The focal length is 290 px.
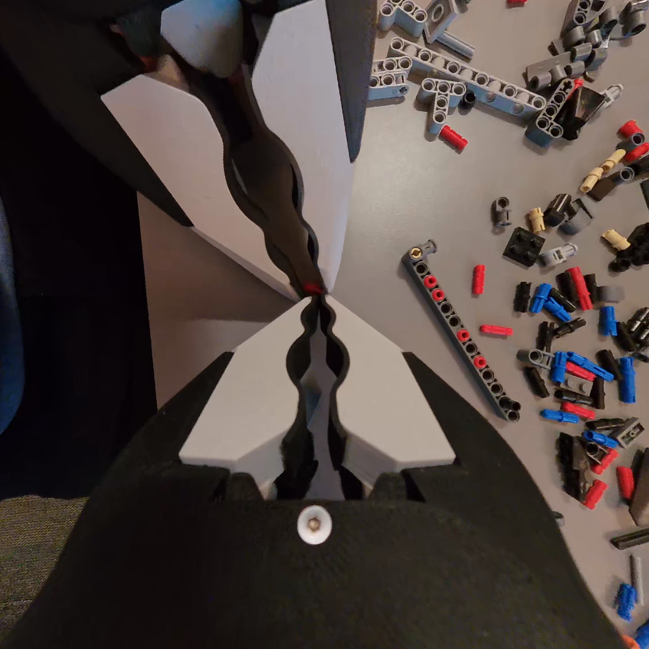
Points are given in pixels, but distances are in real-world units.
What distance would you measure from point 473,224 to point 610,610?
0.706 ft

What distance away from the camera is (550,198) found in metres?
0.161

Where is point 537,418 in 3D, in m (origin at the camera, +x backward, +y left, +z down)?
(-0.157, -0.114, 0.051)

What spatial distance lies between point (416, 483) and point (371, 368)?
3.5 centimetres

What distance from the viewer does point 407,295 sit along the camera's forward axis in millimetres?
157

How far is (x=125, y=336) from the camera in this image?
0.805ft

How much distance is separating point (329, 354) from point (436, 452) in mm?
53

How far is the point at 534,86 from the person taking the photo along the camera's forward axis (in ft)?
0.527

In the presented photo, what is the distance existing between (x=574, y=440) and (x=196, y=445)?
0.180 meters

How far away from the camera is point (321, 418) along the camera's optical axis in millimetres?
154

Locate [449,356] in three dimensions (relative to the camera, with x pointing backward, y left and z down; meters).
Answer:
(-0.157, -0.067, 0.017)

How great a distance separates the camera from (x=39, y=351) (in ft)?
0.698

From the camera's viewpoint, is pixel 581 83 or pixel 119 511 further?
pixel 581 83

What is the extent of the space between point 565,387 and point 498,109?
155mm

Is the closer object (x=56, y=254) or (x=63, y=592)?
(x=63, y=592)

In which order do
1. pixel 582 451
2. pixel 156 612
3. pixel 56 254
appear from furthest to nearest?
pixel 56 254 → pixel 582 451 → pixel 156 612

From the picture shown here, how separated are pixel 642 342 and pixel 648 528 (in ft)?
0.320

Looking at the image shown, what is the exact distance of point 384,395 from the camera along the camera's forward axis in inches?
3.14

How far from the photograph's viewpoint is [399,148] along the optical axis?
6.29 inches

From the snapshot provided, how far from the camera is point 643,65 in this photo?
16.4cm

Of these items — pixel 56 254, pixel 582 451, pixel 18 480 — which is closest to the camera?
pixel 582 451

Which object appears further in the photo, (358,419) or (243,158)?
(243,158)

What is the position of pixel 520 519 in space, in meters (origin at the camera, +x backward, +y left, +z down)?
(-0.055, -0.037, 0.036)
